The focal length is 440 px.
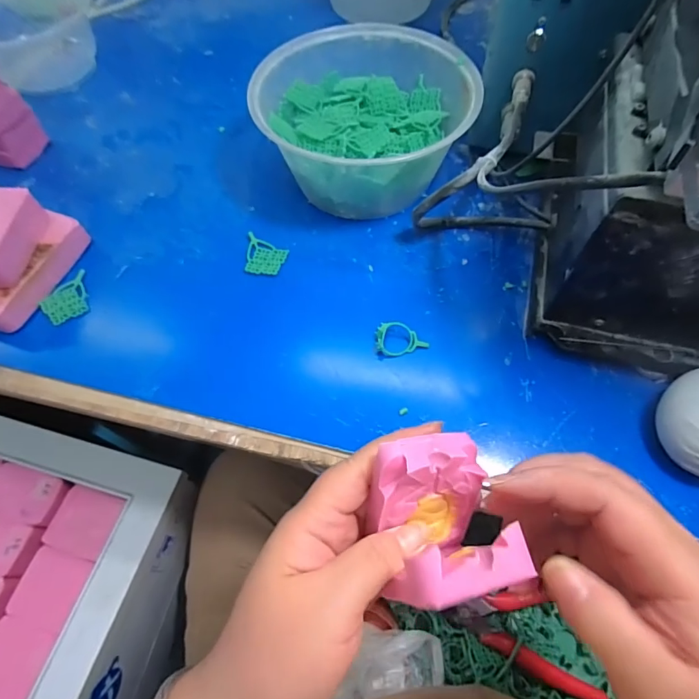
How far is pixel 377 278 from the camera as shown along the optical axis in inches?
13.05

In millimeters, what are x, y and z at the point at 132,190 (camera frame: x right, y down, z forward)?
(-189, -139, 382)

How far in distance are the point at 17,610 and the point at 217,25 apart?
640 millimetres

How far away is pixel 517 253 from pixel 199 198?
0.265 m

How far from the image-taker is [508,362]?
0.293 metres

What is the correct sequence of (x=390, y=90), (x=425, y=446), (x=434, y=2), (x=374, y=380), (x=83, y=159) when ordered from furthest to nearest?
(x=434, y=2), (x=83, y=159), (x=390, y=90), (x=374, y=380), (x=425, y=446)

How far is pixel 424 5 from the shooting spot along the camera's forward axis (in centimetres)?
50.3

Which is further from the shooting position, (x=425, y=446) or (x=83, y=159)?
(x=83, y=159)

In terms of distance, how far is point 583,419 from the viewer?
273 mm

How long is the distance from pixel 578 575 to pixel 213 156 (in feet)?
1.332

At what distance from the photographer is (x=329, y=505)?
0.609ft

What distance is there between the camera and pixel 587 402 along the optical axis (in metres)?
0.280

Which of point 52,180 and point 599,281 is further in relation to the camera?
point 52,180

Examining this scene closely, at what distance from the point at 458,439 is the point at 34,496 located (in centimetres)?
44.3

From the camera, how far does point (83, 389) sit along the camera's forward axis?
0.979 feet

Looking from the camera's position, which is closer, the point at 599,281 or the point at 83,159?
the point at 599,281

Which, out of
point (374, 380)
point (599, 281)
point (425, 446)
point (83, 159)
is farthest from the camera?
point (83, 159)

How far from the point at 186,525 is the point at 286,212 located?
33.9cm

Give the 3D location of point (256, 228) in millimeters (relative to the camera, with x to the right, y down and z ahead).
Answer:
(-76, -98, 357)

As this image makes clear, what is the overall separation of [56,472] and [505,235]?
18.79 inches

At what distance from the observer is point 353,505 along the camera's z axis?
189mm

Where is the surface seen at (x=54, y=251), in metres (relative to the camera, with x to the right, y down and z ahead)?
(-0.220, -0.073, 0.326)

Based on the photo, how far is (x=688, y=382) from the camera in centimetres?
24.6
